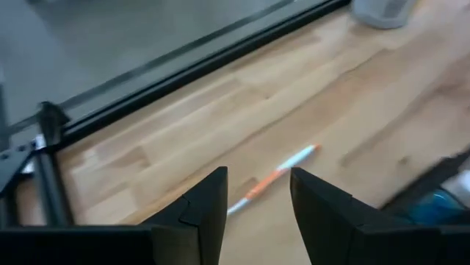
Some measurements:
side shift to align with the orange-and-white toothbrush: 81 mm to the right
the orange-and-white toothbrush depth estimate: 300 mm
